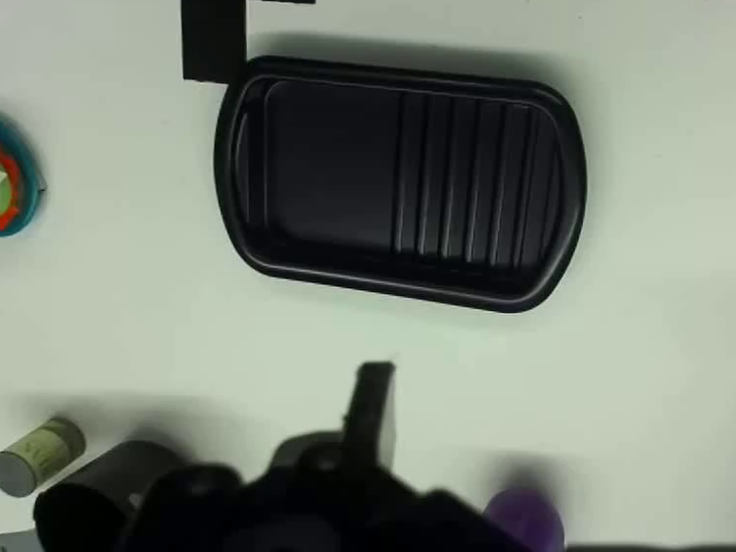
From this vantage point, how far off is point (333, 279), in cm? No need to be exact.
52 cm
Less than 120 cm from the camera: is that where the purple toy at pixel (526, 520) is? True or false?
true
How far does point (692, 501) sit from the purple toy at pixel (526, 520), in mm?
128 mm
